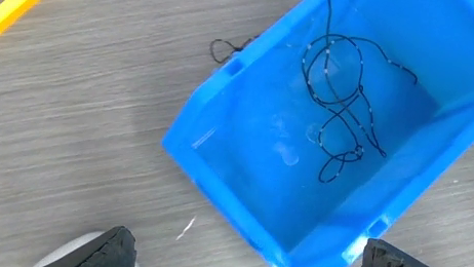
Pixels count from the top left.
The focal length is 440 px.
Laterally, the blue bin located at (408, 4) lies away from the gripper tips by 13 cm right.
Looking down the gripper's axis, the fingertips are behind the blue bin located at (408, 4) by 27 cm.
